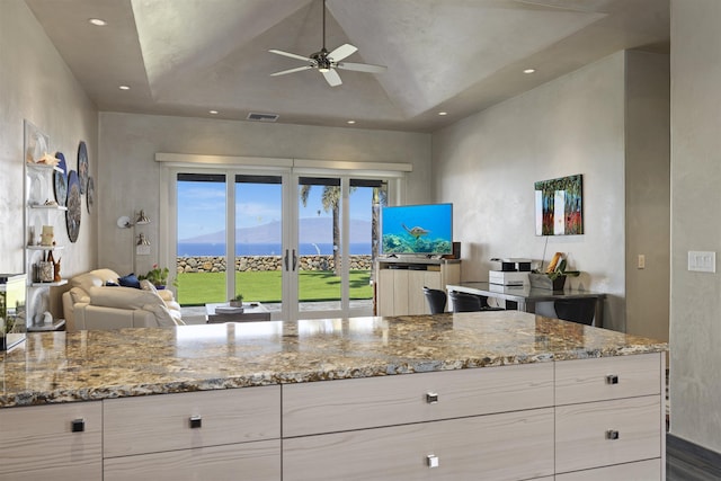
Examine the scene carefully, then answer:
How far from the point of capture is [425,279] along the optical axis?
676 cm

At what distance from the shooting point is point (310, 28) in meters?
6.14

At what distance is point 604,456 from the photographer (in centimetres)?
184

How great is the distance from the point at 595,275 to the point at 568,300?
527 mm

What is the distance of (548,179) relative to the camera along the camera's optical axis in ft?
17.7

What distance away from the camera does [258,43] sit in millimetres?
6191

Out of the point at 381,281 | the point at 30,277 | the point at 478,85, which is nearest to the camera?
the point at 30,277

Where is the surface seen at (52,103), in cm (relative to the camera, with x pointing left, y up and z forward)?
(243, 109, 434)

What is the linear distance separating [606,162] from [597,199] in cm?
32

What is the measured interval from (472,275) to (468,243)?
1.33 feet

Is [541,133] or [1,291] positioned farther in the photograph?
[541,133]

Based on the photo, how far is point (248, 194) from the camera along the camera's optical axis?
24.0ft

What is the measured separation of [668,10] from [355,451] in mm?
3723

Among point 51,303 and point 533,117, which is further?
point 533,117

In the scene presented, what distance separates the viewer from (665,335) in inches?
183

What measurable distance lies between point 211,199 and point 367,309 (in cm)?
262

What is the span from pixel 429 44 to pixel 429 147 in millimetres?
2647

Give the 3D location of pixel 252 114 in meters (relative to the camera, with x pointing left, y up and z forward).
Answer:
(1.32, 1.55, 6.73)

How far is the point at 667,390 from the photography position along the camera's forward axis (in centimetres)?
422

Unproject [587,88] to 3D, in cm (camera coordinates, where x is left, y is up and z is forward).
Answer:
(-201, 134, 486)

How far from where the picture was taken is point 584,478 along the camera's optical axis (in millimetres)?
1812

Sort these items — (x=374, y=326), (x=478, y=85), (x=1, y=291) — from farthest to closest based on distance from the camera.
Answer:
1. (x=478, y=85)
2. (x=374, y=326)
3. (x=1, y=291)

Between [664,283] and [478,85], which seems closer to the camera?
[664,283]
